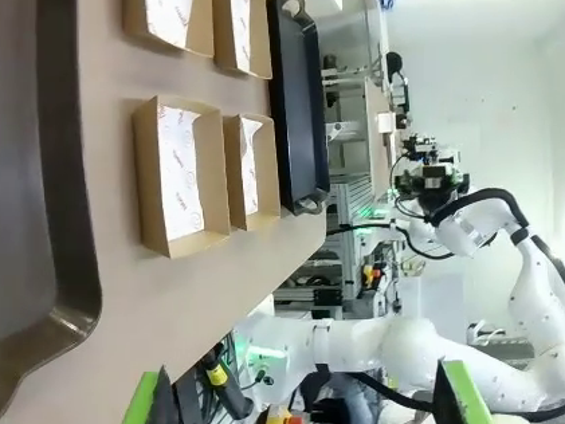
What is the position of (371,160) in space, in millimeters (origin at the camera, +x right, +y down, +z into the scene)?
(469, -275, 2541)

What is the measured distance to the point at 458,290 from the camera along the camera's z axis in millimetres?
2910

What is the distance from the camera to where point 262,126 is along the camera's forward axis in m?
0.697

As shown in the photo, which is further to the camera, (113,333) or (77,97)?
(113,333)

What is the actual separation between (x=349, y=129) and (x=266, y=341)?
1.898 m

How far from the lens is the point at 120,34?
392mm

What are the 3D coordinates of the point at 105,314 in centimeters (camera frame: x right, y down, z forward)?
(-14.2, 8.1, 36.5)

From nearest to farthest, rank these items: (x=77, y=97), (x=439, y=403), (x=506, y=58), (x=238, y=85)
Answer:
(x=439, y=403), (x=77, y=97), (x=238, y=85), (x=506, y=58)

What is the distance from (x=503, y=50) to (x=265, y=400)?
4478 mm

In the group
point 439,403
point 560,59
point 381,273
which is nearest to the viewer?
point 439,403

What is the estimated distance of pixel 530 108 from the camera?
4.334 metres

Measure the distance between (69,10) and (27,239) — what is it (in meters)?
0.157

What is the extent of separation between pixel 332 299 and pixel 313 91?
189.2 cm

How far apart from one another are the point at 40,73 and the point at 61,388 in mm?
220

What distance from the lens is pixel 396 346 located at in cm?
90.1

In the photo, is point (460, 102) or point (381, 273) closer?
point (381, 273)

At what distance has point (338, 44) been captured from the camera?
3.860 meters

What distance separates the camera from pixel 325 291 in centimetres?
270.9

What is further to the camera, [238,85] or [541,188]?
[541,188]

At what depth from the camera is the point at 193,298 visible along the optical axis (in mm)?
507

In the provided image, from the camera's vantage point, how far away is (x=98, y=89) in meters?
0.367

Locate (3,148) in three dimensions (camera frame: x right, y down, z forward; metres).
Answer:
(-0.175, -0.040, 0.268)

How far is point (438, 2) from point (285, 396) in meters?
4.038
